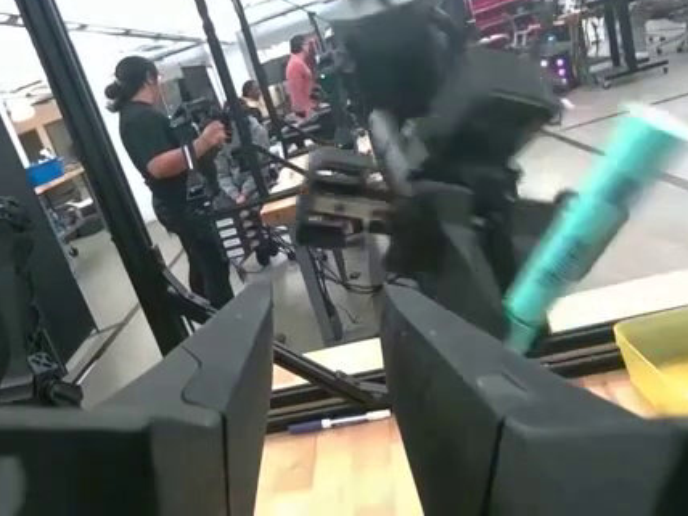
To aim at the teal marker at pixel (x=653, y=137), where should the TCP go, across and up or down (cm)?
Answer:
About 11.2cm to the right and 2.2cm up.
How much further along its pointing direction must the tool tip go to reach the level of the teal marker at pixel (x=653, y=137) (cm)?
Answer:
Still 7.4cm.
